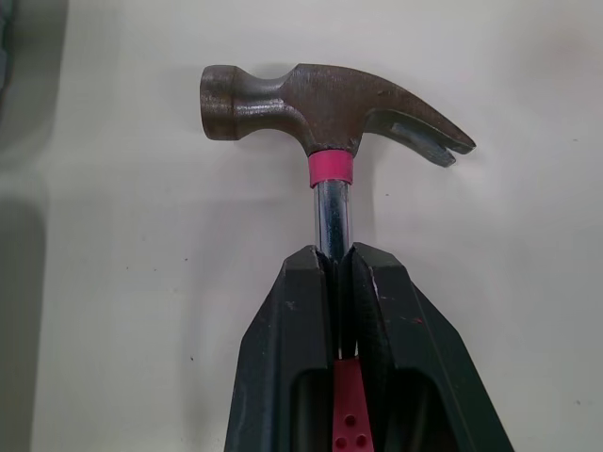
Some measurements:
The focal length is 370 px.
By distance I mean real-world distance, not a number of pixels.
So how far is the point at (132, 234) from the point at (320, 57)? 7.7cm
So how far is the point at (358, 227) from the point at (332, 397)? 5.2cm
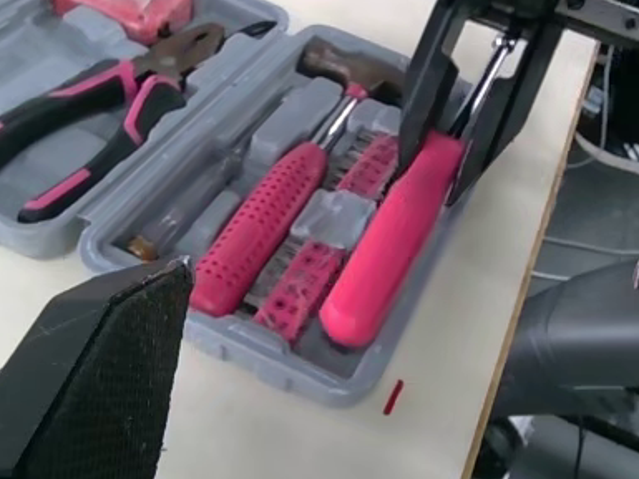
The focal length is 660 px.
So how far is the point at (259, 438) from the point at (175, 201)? 10.3cm
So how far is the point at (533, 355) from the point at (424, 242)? 25.8cm
